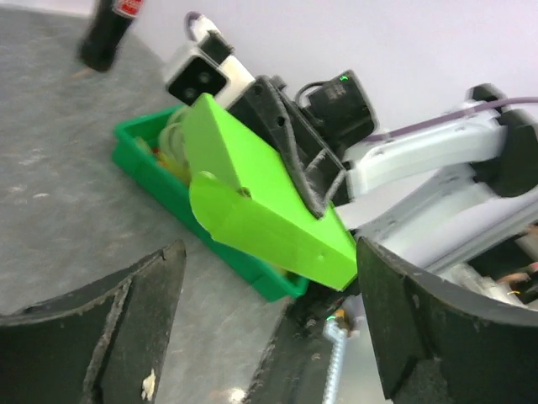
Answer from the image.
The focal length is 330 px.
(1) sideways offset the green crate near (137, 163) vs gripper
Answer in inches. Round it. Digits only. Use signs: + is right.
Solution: -8
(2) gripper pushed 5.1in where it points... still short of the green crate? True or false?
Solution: true
